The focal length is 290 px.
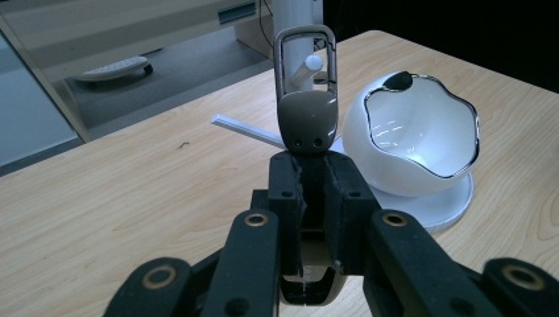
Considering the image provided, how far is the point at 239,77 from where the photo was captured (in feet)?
5.50

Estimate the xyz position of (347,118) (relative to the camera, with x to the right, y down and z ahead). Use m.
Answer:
(0.071, -0.041, 0.295)

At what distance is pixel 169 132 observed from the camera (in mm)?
428

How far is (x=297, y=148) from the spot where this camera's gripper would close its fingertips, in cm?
1.1

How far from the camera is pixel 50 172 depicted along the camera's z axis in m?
0.38

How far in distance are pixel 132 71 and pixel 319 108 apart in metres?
1.86

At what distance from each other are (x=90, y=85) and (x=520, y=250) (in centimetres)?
203.7

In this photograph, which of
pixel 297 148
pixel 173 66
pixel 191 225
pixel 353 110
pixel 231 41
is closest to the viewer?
pixel 297 148

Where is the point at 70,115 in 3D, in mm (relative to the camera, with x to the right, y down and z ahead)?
(-912, -186, 1243)

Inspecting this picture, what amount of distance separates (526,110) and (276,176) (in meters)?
0.50

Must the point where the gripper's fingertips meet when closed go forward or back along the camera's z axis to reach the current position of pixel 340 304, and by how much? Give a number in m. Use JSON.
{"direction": "forward", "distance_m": 0.134}

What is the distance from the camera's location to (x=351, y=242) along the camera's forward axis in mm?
80

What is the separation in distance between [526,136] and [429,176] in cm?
24.7

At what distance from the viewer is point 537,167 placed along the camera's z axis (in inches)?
13.53

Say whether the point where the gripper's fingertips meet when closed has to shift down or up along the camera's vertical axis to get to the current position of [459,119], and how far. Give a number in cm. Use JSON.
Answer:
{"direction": "up", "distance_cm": 4.7}

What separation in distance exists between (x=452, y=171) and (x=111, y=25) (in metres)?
1.33

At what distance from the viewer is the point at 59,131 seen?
124.6cm

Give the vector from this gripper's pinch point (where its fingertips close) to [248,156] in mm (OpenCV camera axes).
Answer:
(-50, -9, 270)

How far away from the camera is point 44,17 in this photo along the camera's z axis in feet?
3.39

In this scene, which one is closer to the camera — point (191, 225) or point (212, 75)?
point (191, 225)

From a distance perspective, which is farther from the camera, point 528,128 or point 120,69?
point 120,69

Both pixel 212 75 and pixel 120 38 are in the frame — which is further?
pixel 212 75

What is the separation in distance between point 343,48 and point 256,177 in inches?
15.38

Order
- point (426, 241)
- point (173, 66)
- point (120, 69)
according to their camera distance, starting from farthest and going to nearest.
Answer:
point (173, 66) → point (120, 69) → point (426, 241)

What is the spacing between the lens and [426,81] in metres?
0.31

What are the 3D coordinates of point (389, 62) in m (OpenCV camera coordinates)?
(0.213, -0.182, 0.544)

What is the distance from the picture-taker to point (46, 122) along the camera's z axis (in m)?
1.20
